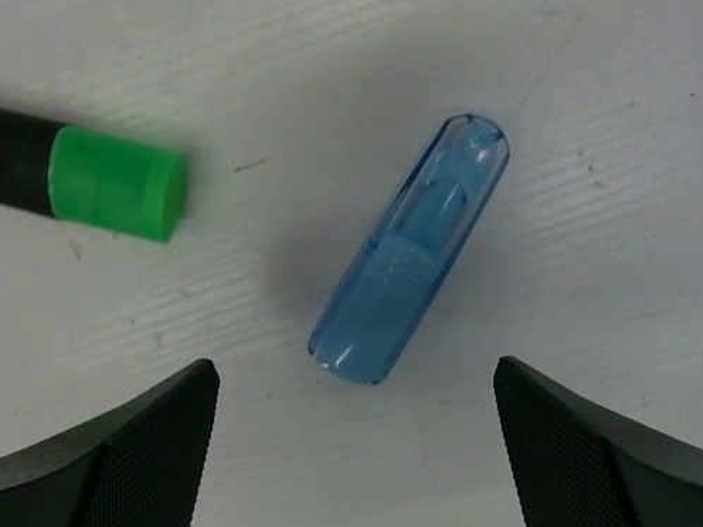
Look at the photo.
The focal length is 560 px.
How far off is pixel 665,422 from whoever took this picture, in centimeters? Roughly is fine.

The depth is 18 centimeters.

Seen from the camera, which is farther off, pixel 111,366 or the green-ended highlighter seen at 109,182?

Looks like pixel 111,366.

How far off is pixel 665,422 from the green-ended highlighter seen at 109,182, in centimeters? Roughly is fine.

Approximately 19 centimeters.

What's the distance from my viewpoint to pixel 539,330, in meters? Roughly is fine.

I'd estimate 0.17 meters.

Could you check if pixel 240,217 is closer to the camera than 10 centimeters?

No

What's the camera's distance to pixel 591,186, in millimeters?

Around 157 millimeters.

